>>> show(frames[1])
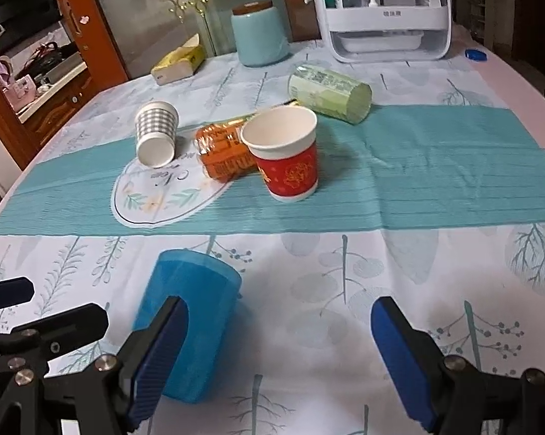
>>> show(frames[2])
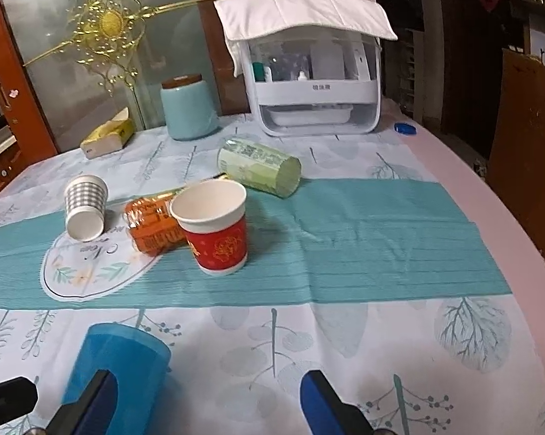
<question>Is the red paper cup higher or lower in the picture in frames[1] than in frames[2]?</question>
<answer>higher</answer>
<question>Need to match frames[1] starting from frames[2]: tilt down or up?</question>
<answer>down</answer>
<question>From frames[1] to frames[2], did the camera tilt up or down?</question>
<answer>up</answer>
